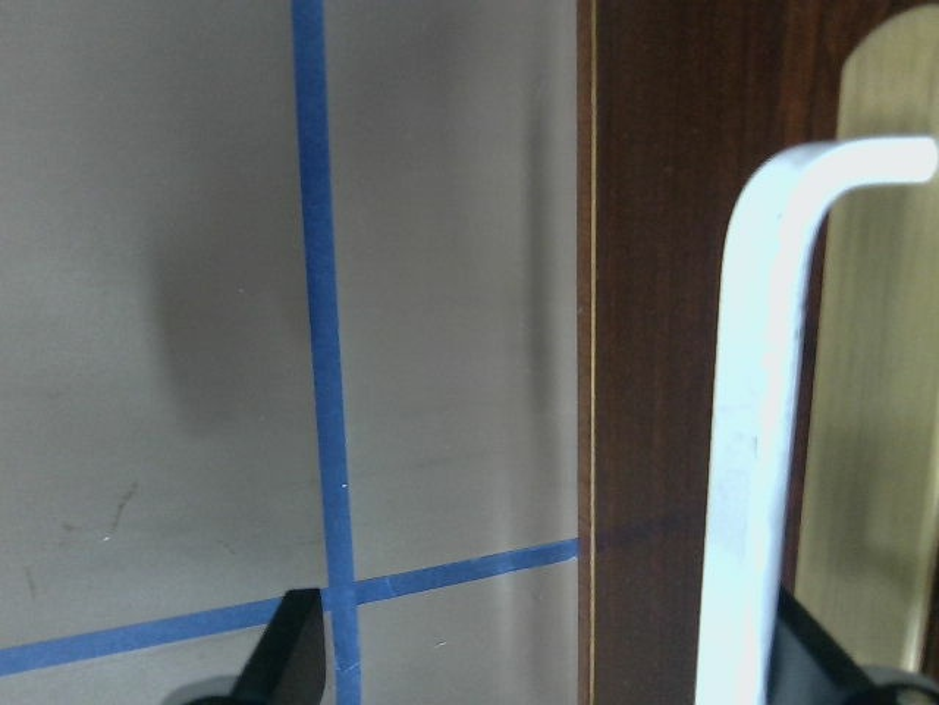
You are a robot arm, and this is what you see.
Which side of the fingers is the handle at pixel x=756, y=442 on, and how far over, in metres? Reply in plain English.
The left-right offset of the handle at pixel x=756, y=442 with respect to the end effector is 0.037 m to the right.
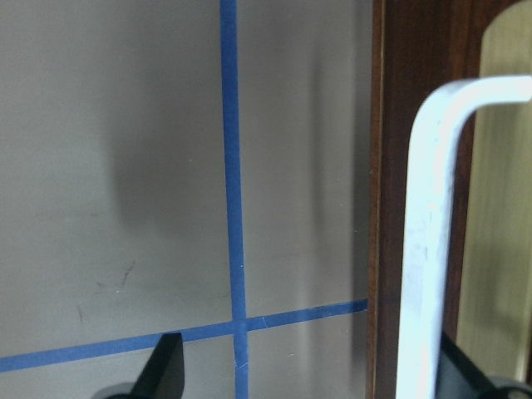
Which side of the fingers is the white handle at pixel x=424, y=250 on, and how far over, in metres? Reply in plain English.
The left-right offset of the white handle at pixel x=424, y=250 with respect to the end effector is 0.040 m to the right.
